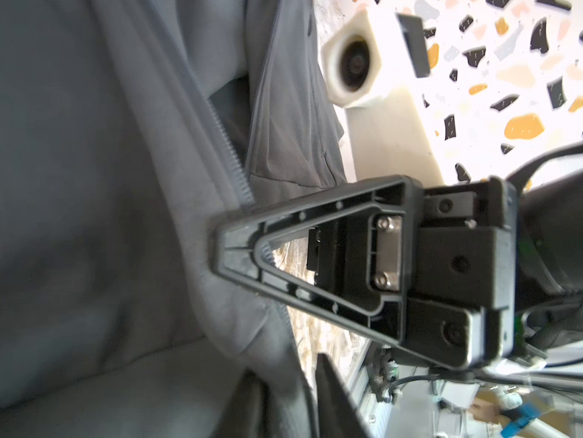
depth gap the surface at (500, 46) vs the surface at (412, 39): 42.4 centimetres
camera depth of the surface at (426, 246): 9.9 centimetres
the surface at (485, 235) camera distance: 8.6 centimetres
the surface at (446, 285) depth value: 9.2 centimetres
